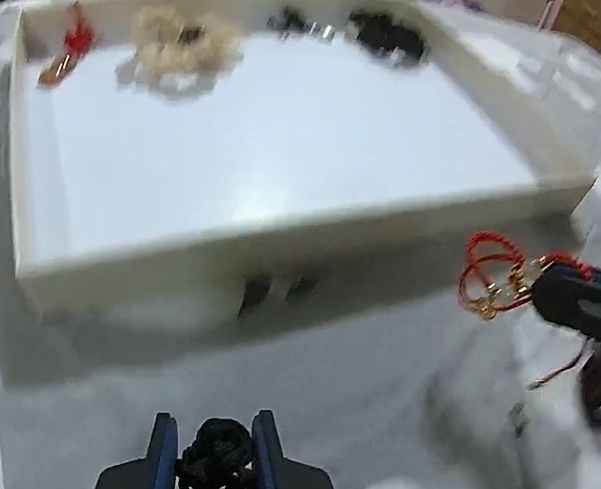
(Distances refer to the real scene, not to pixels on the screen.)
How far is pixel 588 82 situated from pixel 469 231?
408 mm

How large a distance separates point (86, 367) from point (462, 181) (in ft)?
0.77

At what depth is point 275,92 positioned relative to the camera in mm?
302

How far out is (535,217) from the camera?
0.28 m

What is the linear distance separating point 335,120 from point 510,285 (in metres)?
0.16

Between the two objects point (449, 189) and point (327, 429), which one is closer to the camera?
point (327, 429)

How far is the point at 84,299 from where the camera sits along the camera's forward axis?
17.0cm

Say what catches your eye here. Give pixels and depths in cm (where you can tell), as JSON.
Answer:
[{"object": "white tray", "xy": [276, 249], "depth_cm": 19.6}, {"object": "black knotted cord", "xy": [217, 465]}]

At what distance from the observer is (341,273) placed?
0.22m

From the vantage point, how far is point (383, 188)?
0.26 metres

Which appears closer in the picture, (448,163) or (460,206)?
(460,206)

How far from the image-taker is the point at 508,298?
0.17 metres

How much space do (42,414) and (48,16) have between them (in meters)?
0.28

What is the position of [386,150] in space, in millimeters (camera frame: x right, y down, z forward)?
(53, -57, 287)

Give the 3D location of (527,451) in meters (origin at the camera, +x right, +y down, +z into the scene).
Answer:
(0.105, 0.085, 0.183)

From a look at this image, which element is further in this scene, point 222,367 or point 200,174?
point 200,174

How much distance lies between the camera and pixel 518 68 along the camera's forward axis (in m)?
0.44

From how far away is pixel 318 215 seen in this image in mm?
190
